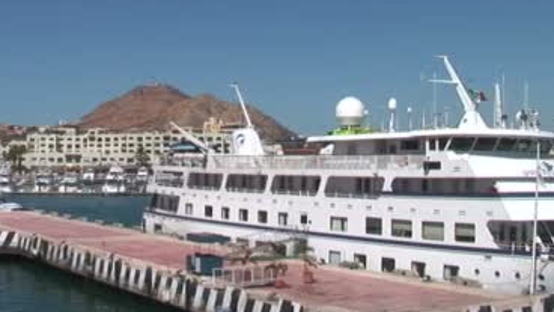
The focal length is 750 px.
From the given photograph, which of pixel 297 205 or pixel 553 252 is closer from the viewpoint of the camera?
pixel 553 252

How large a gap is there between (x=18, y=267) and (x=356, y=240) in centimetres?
2234

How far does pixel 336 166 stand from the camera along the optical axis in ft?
114

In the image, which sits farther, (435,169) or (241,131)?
(241,131)

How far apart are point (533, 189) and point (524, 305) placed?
601 centimetres

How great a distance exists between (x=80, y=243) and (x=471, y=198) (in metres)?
23.5

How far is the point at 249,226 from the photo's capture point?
39.3m

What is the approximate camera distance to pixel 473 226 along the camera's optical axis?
94.8 feet

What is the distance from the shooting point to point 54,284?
39097 millimetres

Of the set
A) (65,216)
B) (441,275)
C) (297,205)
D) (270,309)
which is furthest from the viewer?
(65,216)

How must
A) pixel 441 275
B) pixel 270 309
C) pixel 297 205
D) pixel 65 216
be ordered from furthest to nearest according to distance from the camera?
pixel 65 216
pixel 297 205
pixel 441 275
pixel 270 309

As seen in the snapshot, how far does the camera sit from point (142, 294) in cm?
3199

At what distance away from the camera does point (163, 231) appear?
47470mm

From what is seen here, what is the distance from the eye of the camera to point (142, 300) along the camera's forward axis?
111ft

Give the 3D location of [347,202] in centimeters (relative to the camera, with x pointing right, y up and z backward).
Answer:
(313, -210, -3363)

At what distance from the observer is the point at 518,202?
28180mm

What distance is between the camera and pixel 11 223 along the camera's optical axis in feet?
182

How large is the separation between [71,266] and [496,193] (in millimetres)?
22284

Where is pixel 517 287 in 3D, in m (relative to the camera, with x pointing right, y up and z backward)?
(8.73, -4.77, -27.47)

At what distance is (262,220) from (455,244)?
12004mm

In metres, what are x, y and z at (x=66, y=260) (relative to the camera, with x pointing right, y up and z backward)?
(-11.27, -5.58, -39.72)

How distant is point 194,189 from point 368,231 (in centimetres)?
1442
